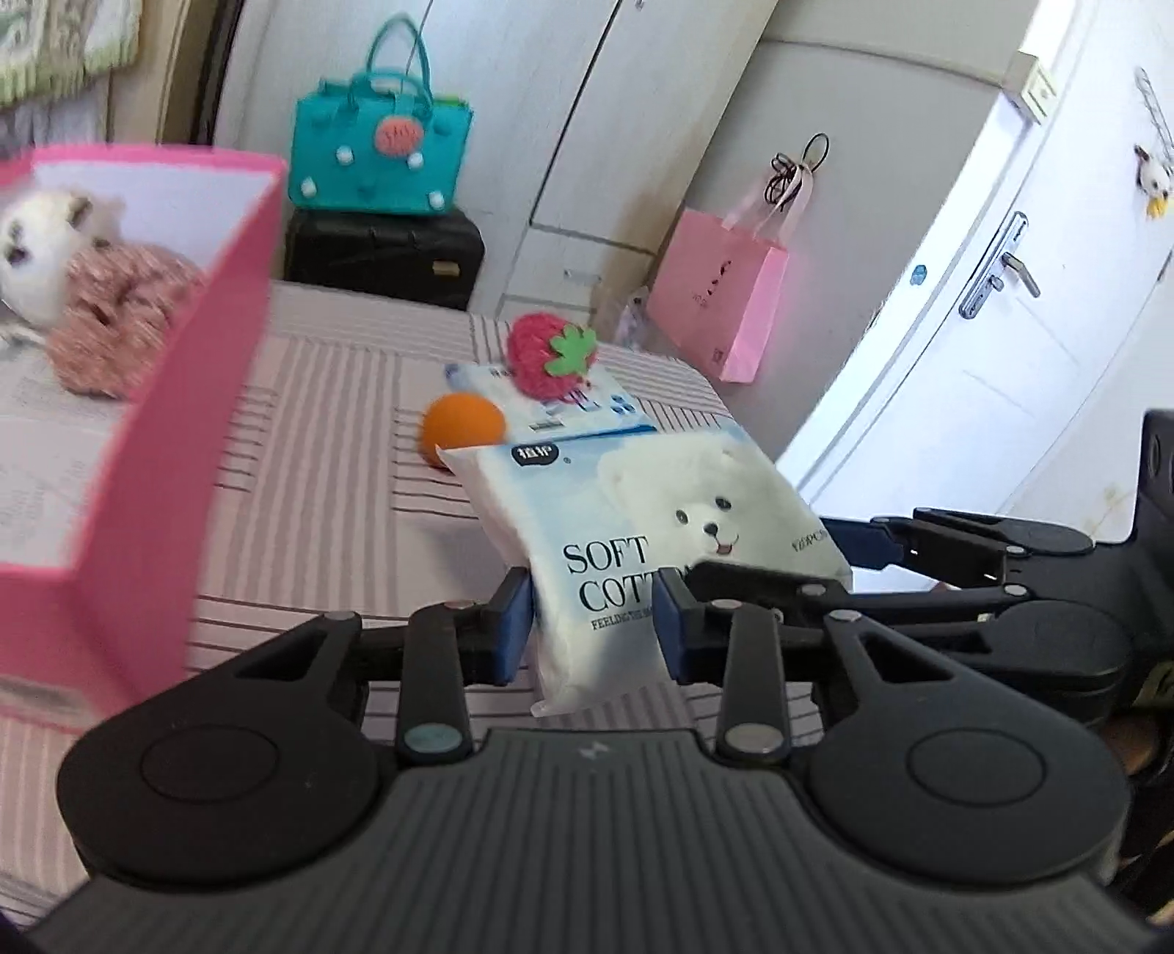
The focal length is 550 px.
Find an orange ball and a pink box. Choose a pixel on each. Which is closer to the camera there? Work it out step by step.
Orange ball: pixel (454, 422), depth ≈ 26.8 cm
Pink box: pixel (136, 584), depth ≈ 10.1 cm
Comparison: 10.1 < 26.8
Answer: pink box
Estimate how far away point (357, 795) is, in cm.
4.5
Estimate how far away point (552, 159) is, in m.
1.029
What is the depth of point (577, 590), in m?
0.155
